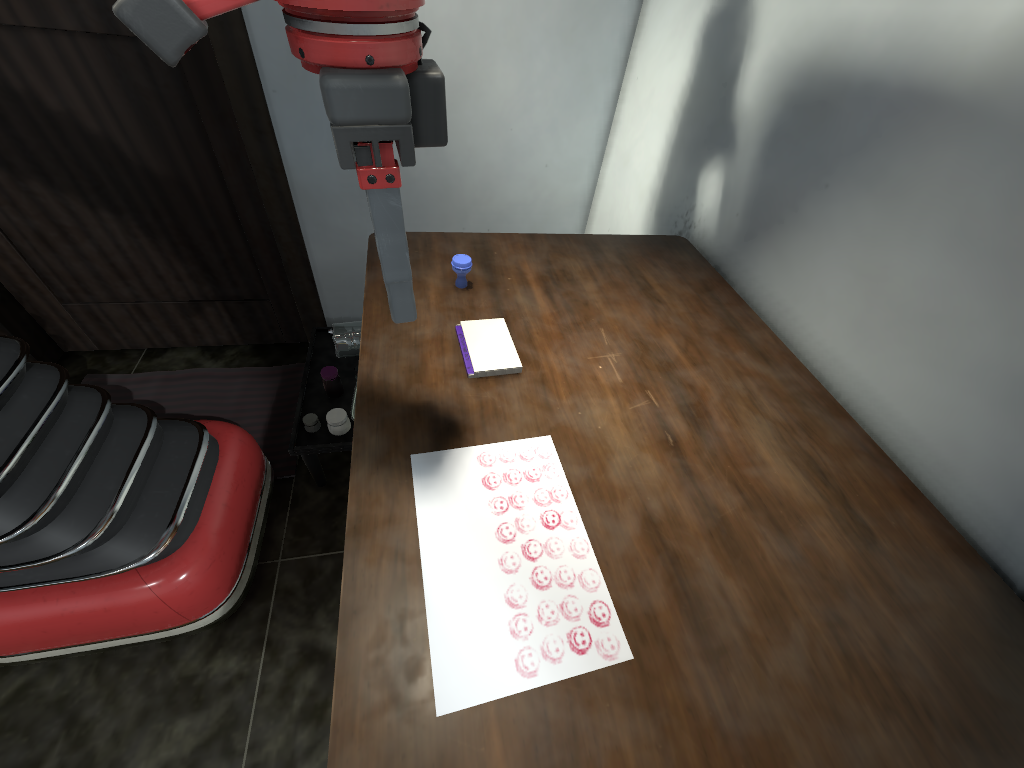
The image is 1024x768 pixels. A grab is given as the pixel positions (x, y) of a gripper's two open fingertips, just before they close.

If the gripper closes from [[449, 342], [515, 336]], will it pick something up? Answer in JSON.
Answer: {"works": true}

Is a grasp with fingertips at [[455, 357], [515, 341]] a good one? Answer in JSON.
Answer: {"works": true}

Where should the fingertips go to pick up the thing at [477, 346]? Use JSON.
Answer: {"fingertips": [[451, 352], [519, 346]]}

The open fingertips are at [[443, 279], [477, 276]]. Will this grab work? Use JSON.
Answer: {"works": true}

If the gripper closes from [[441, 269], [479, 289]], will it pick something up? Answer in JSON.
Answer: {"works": true}

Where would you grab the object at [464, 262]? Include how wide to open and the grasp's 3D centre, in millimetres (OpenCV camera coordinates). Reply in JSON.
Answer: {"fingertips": [[444, 276], [477, 278]], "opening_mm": 49, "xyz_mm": [-75, -156, 609]}

